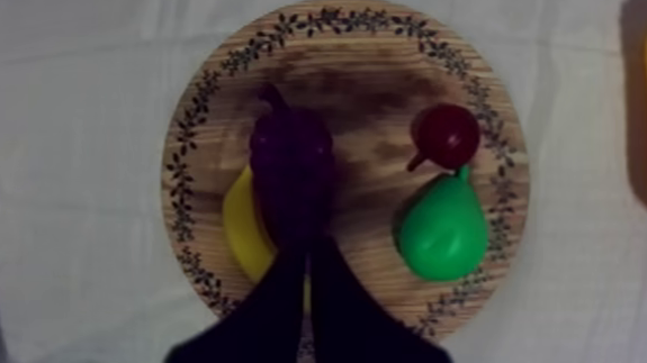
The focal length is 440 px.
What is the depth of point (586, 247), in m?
0.323
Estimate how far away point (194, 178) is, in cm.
36.0
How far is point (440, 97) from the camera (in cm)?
33.9
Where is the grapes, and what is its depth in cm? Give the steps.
Position in the image: (289, 160)
Edges: (251, 170), (335, 160)
Apparent span = √((335 - 251)² + (170 - 160)²) = 85 px
True span ≈ 6.2 cm
Depth = focal length · true span / apparent span = 440 · 6.2 / 85 = 32.1 cm
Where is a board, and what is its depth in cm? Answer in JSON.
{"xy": [367, 88], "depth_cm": 35.0}
